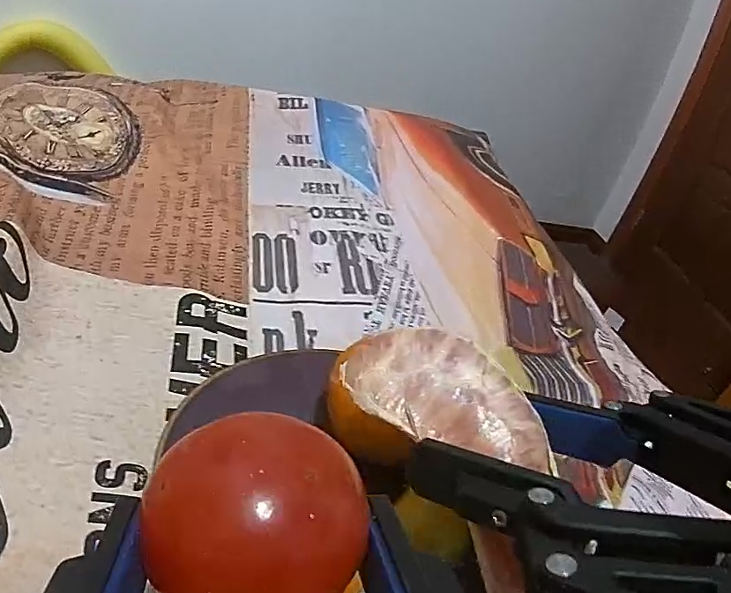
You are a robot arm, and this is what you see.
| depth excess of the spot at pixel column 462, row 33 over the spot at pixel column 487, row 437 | 1.186 m |
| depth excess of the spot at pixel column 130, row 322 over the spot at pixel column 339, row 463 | 0.167 m |
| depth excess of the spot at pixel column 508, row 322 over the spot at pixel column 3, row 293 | 0.159 m |
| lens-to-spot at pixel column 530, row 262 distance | 0.456 m |
